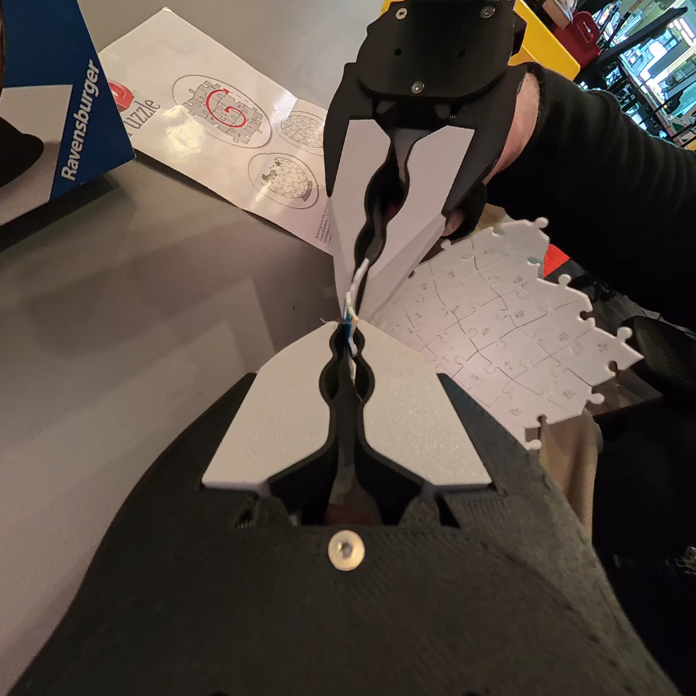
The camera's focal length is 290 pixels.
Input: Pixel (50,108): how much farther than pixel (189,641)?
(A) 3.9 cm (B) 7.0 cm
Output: B
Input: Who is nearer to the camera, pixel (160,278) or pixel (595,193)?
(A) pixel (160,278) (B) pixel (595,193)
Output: A
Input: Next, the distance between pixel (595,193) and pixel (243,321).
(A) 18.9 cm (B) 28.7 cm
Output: B
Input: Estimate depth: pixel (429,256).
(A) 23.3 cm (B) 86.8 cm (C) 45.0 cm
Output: A
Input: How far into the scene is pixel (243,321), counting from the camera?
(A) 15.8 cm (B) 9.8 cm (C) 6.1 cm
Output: A
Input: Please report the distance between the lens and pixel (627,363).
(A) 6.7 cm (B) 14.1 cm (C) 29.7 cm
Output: B
